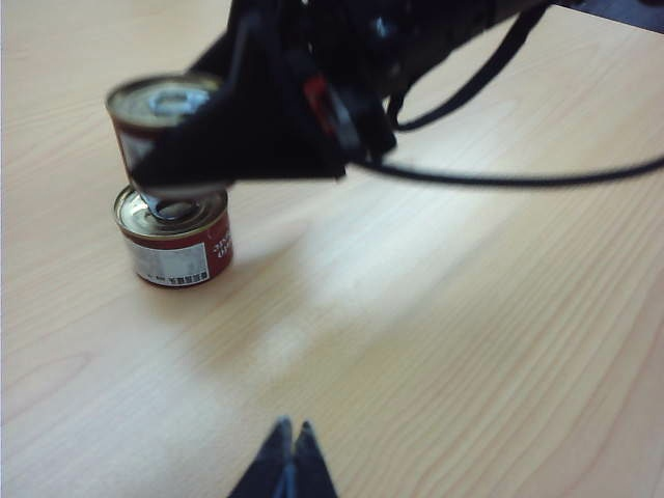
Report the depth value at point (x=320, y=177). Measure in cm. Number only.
19.2
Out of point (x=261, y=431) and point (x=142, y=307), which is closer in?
point (x=261, y=431)
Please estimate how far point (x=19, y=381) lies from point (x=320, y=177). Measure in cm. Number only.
16.3
